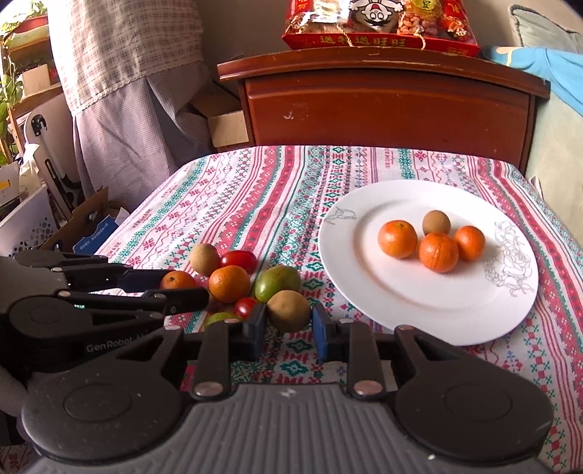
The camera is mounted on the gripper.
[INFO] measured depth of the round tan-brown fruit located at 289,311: 136 mm
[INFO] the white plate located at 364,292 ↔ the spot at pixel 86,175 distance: 692 mm
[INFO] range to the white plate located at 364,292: 181 mm
